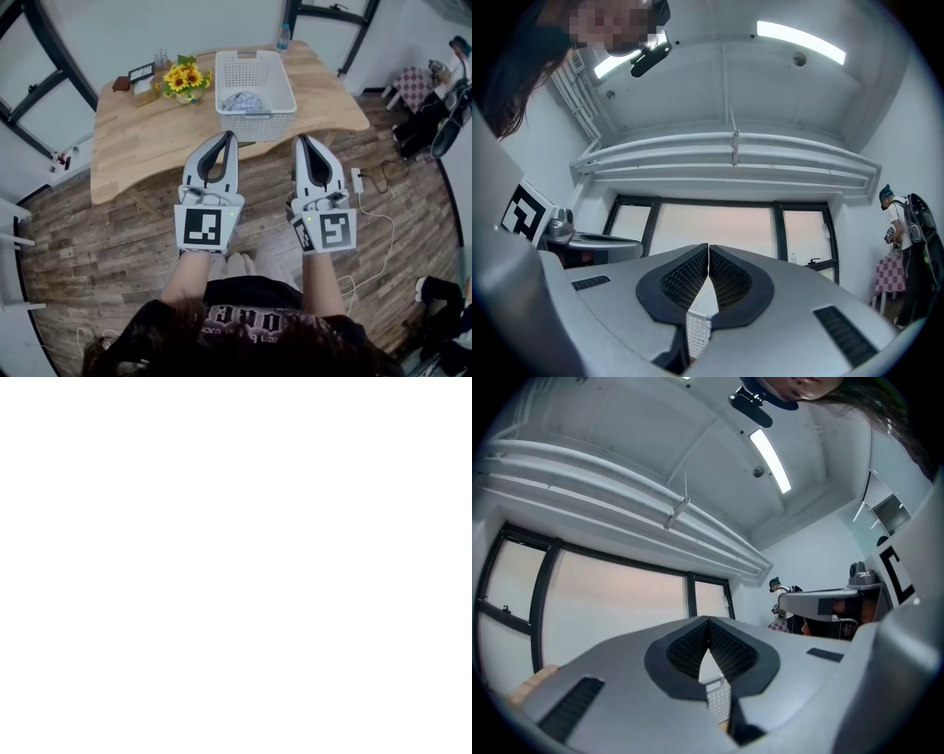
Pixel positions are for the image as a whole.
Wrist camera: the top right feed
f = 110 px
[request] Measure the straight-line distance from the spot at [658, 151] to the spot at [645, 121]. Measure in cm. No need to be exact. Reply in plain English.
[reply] distance from the spot at [658, 151] to the spot at [645, 121] is roughly 148 cm
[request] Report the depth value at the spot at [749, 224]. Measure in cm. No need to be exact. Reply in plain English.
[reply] The distance between the lens and the spot at [749, 224] is 133 cm.
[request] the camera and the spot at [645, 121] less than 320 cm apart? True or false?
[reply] True.
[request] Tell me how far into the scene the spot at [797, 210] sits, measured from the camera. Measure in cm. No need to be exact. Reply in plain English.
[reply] The distance between the lens and the spot at [797, 210] is 130 cm.
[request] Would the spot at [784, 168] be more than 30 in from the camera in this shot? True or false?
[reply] True.
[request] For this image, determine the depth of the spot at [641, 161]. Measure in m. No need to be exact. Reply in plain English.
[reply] The depth of the spot at [641, 161] is 1.22 m.
